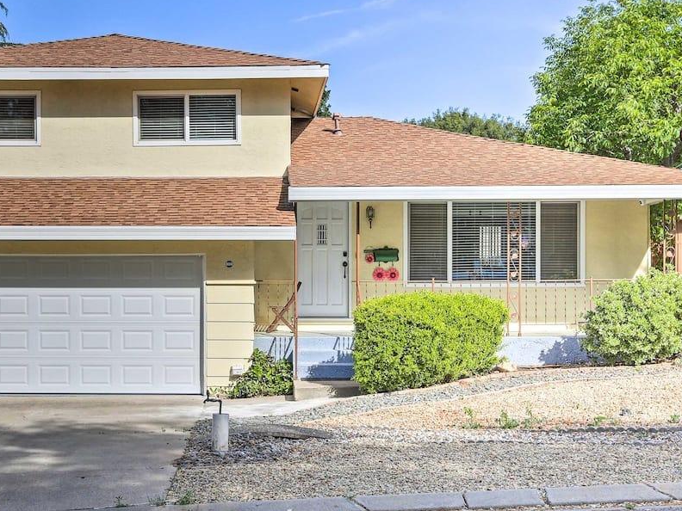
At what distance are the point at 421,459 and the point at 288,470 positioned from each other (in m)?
1.19

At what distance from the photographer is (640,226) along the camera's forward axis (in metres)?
15.5

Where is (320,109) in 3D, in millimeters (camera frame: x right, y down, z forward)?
(-963, -6614, 40763)

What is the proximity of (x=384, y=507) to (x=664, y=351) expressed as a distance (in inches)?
296

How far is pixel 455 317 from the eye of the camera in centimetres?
1192

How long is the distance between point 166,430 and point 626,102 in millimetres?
14767

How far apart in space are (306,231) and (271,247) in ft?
3.47

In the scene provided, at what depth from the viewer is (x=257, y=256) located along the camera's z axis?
1419cm

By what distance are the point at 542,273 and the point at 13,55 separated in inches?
377

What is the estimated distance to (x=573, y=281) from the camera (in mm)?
15097

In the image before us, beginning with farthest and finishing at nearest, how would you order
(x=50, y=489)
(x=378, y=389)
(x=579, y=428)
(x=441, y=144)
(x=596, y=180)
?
(x=441, y=144) → (x=596, y=180) → (x=378, y=389) → (x=579, y=428) → (x=50, y=489)

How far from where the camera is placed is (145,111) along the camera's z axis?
559 inches

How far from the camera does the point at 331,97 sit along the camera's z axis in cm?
4224

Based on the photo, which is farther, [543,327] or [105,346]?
[543,327]

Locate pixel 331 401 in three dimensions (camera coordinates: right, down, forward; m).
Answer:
(-0.13, 1.91, 11.60)

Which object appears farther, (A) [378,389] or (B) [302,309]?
(B) [302,309]

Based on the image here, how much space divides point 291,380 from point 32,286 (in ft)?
13.2

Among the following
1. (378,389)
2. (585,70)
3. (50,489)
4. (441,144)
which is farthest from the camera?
(585,70)

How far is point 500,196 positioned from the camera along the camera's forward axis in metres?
13.6

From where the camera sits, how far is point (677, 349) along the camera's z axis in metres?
12.5

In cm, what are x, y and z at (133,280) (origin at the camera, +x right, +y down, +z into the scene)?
(-302, 36, 1272)

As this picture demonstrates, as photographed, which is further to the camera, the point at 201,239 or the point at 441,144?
the point at 441,144

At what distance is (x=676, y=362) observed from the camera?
41.0 ft
